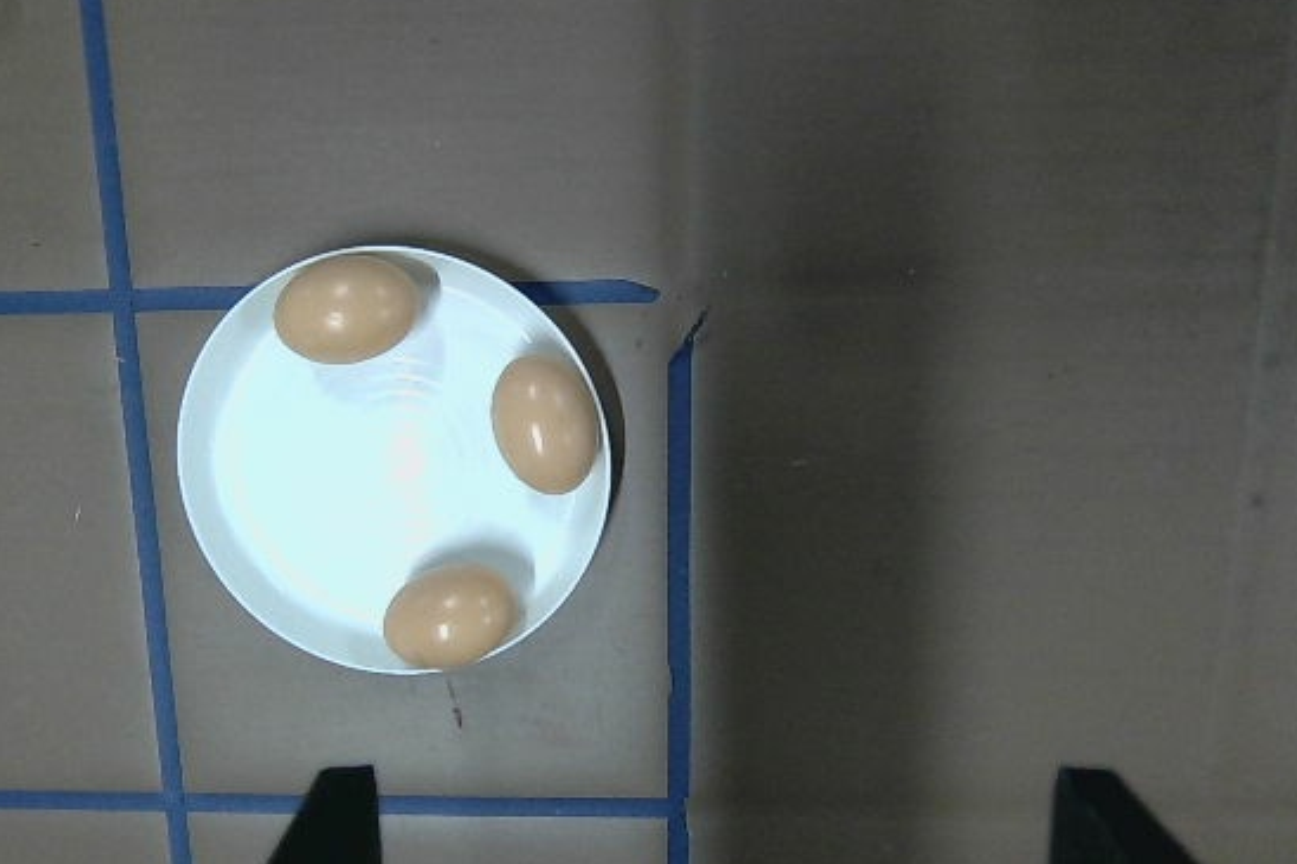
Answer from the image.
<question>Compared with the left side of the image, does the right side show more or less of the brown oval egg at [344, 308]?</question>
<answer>less</answer>
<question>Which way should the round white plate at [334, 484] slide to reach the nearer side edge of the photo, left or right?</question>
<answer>left</answer>
